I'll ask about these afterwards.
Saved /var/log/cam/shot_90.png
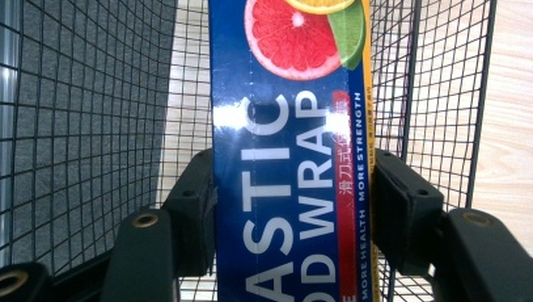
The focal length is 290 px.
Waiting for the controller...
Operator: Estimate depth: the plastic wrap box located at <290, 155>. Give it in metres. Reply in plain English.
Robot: Close to 0.084 m.
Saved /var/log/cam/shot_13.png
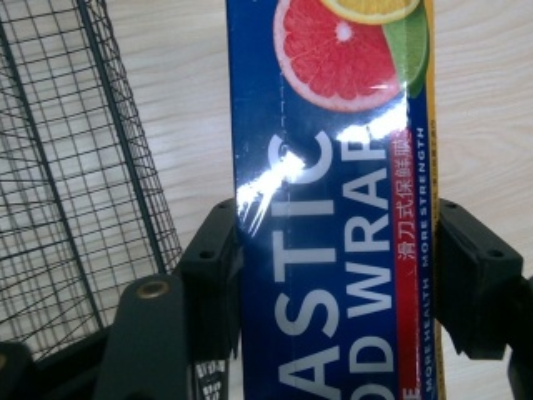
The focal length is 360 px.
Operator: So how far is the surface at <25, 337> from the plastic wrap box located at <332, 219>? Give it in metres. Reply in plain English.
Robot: Somewhere around 0.295 m.
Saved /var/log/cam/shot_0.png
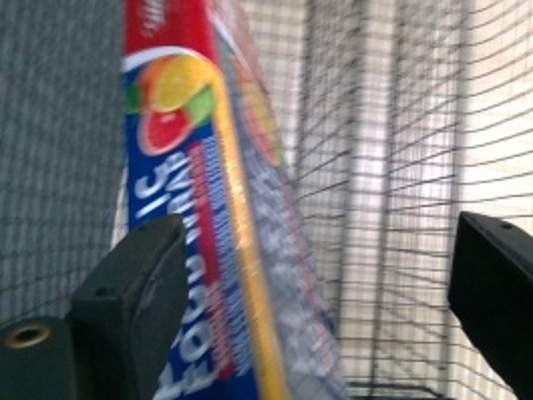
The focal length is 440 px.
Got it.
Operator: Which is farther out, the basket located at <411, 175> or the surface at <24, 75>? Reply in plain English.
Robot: The basket located at <411, 175>, by depth.
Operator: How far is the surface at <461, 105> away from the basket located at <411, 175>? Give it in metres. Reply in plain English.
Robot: Close to 0.074 m.
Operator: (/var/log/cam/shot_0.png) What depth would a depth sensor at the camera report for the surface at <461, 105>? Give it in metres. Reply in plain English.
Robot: About 0.360 m.
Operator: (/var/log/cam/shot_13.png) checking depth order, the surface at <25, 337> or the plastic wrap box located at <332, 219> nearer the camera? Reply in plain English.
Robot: The plastic wrap box located at <332, 219>, by the look of it.
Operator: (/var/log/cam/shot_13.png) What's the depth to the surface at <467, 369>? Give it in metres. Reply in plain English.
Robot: 0.309 m, roughly.
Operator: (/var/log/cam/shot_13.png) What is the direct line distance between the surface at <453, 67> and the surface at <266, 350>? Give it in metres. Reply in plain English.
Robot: Approximately 0.308 m.
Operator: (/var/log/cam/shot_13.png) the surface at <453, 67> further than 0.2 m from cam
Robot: yes
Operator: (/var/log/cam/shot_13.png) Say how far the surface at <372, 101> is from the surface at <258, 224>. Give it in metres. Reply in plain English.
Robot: My estimate is 0.039 m.
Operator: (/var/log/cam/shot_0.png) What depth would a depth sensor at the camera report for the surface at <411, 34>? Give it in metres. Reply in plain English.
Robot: Maybe 0.358 m.
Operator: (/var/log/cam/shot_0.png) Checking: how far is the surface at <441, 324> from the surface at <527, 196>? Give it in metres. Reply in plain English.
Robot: Approximately 0.132 m.
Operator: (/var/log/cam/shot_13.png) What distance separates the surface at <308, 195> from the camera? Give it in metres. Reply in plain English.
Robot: About 0.084 m.
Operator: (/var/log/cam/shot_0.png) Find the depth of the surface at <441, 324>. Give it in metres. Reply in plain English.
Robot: Somewhere near 0.346 m.
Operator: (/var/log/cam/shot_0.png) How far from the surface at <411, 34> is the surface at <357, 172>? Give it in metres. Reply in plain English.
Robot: Close to 0.122 m.
